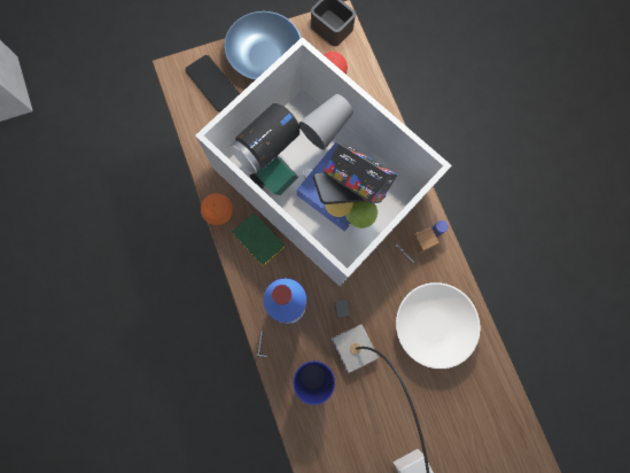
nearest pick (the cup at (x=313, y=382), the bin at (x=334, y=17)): The cup.
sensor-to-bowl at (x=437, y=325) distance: 93.5 centimetres.
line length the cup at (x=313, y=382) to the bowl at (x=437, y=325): 29.6 centimetres.
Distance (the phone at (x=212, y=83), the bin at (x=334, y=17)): 35.1 centimetres.
